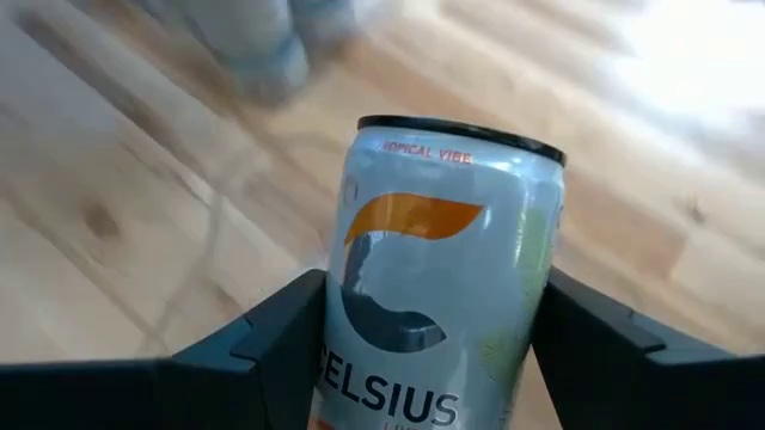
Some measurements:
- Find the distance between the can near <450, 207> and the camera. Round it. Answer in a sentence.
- I'd estimate 8 cm.
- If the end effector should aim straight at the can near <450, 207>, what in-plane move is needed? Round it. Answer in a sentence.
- The offset is 0 cm right and 3 cm up.
